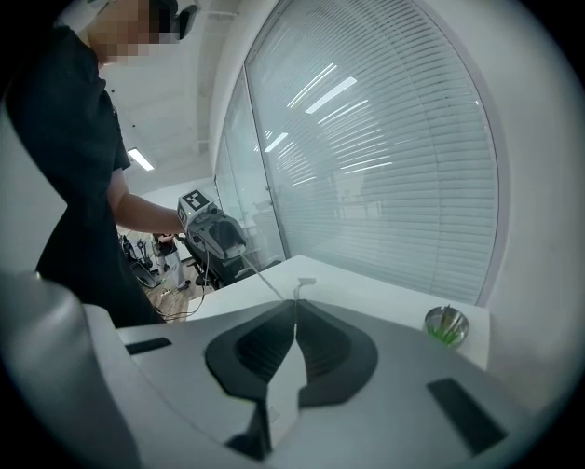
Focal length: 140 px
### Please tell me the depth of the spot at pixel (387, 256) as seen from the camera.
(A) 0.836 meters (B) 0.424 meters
(B)

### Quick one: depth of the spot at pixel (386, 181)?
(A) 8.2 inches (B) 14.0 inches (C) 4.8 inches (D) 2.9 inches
(B)

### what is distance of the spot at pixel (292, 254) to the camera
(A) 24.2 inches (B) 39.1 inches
(B)

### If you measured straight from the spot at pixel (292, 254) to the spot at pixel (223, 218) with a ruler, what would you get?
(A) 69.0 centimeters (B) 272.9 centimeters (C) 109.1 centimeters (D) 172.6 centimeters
(A)

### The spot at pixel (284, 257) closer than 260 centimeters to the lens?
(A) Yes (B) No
(A)

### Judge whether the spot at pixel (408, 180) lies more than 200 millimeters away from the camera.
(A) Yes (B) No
(A)

